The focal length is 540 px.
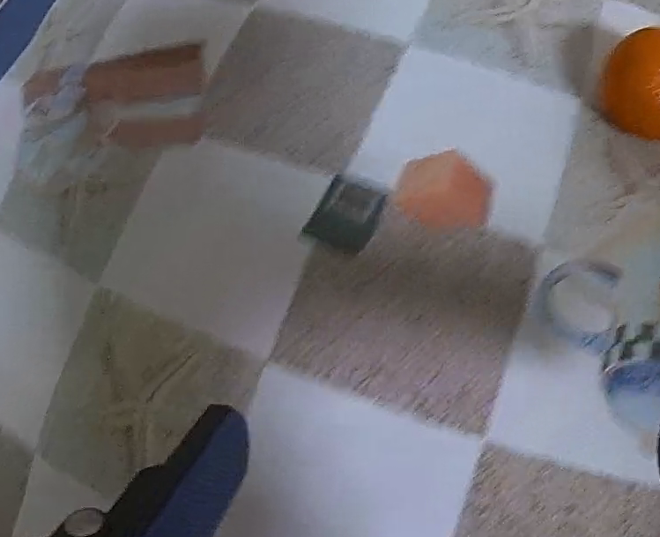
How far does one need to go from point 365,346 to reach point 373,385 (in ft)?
0.038

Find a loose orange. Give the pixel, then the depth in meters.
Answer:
(655, 82), 0.139 meters

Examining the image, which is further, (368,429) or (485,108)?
(485,108)

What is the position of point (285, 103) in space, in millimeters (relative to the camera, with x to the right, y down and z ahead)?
(-17, -58, 186)

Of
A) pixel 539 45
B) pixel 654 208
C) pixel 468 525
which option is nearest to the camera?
pixel 468 525

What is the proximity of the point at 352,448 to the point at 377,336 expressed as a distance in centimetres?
3.3

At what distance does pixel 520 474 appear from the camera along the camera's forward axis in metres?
0.138

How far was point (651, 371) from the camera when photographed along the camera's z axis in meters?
0.141

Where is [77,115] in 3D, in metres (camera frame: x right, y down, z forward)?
(-0.106, -0.060, 0.199)

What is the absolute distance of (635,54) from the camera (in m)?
0.142

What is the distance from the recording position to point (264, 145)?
18.2 cm

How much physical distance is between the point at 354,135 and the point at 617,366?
0.113 m

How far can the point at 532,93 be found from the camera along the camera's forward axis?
0.577 ft

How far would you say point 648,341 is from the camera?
14.4 centimetres

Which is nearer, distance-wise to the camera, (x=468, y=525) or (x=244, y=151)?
(x=468, y=525)

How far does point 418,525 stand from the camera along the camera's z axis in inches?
5.42

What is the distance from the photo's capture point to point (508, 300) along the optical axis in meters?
0.154

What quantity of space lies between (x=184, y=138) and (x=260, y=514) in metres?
0.127
